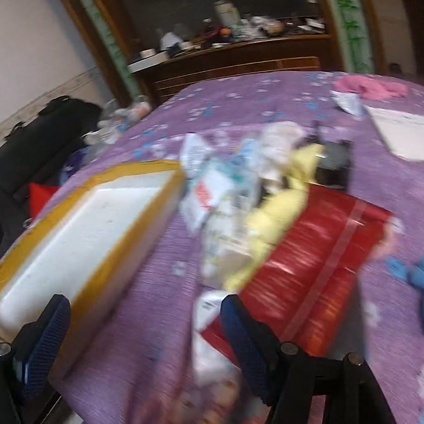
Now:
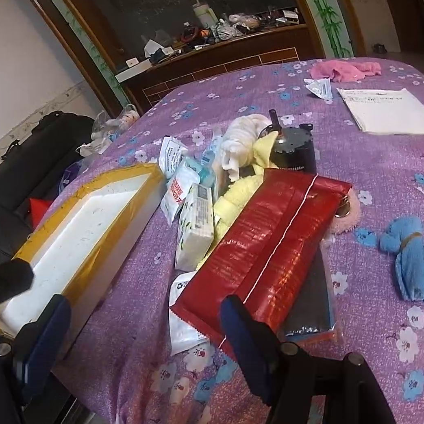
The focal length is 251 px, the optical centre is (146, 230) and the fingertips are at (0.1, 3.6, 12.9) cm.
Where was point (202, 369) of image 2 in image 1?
[231, 402]
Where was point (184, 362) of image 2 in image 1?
[212, 394]
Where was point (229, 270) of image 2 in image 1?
[272, 297]
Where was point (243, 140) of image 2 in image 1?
[286, 149]
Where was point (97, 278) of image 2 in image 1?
[110, 285]
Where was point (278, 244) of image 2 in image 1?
[325, 271]
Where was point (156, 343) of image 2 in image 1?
[178, 369]
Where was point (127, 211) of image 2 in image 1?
[148, 212]
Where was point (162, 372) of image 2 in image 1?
[185, 401]
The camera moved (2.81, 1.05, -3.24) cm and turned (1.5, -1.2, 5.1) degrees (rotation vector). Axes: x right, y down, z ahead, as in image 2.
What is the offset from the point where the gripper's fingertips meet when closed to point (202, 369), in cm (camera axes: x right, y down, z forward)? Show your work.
Match in image 1: (231, 402)
Lens distortion: too large to triangulate
Estimated depth ≈ 16.0 cm
Right of the camera ≈ 4.1 cm
Down from the camera ≈ 10.2 cm
From the fingertips = (right, down, depth) - fingertips = (4.1, 10.2, 16.0) - (0.1, 3.6, 12.9) = (4.0, 6.6, 3.1) cm
If I closed now, would that point be between the fingertips? no
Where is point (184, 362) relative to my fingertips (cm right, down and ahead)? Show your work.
Match in image 1: (212, 394)
Lens distortion: too large to triangulate
Estimated depth ≈ 17.0 cm
Right of the camera ≈ 2.9 cm
Down from the camera ≈ 10.0 cm
From the fingertips = (right, down, depth) - fingertips = (2.9, 10.0, 17.0) - (0.1, 3.6, 12.9) = (2.8, 6.4, 4.1) cm
If I closed now, would that point be between the fingertips? no
